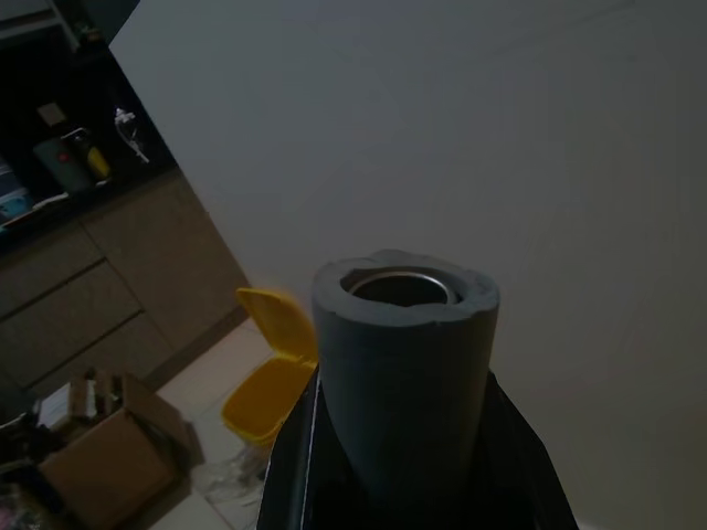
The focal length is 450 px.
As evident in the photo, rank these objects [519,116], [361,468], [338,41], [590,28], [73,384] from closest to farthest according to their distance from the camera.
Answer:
[361,468], [590,28], [519,116], [338,41], [73,384]

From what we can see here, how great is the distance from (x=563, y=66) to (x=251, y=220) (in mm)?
669

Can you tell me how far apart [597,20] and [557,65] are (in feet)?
0.134

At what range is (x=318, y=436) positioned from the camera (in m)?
0.067

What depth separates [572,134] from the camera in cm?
37.8

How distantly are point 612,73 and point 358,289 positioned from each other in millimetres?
355

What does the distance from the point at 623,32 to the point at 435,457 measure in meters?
0.362

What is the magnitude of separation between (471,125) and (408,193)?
0.134 metres

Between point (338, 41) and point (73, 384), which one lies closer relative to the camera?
point (338, 41)

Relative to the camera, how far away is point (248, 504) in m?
1.191

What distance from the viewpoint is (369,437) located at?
2.48 inches

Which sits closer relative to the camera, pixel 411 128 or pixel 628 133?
pixel 628 133

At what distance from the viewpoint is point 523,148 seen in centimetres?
41.6

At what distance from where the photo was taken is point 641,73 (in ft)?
1.054

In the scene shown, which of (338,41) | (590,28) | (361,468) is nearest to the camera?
(361,468)

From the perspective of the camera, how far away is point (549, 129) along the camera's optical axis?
0.388 meters

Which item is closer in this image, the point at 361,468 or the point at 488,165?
the point at 361,468

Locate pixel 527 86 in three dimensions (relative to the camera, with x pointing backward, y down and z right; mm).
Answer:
(-380, -149, 148)

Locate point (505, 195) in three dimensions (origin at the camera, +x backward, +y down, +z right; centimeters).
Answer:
(-45.8, -6.6, 15.5)

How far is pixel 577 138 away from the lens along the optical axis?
37.7 cm

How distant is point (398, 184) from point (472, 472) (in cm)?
50.3

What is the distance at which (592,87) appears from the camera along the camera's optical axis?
1.140 feet

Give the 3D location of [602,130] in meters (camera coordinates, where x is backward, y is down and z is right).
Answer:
(-0.360, -0.105, 0.201)
